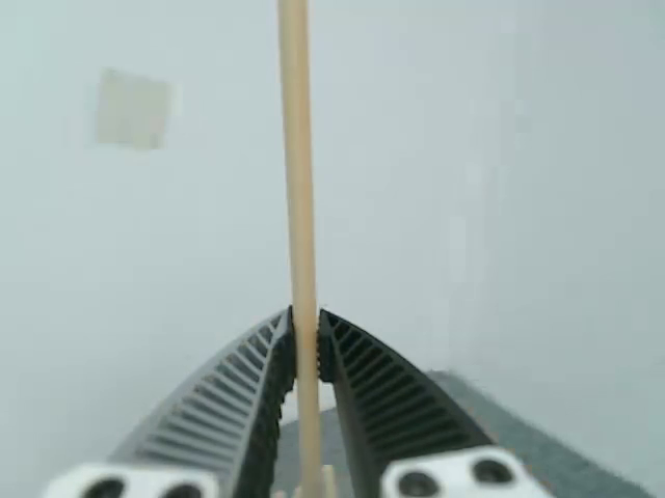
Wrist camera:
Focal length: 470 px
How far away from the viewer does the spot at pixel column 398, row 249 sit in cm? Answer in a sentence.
The camera is separated from the spot at pixel column 398, row 249 by 67.3 cm.
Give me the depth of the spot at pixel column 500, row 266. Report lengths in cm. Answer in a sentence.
Seen from the camera, the spot at pixel column 500, row 266 lies at a depth of 70.4 cm.
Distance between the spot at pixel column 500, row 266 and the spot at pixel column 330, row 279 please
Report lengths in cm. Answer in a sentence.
The spot at pixel column 500, row 266 and the spot at pixel column 330, row 279 sit about 27.3 cm from each other.
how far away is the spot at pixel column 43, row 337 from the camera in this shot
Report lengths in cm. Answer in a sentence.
The spot at pixel column 43, row 337 appears at a camera distance of 40.0 cm.
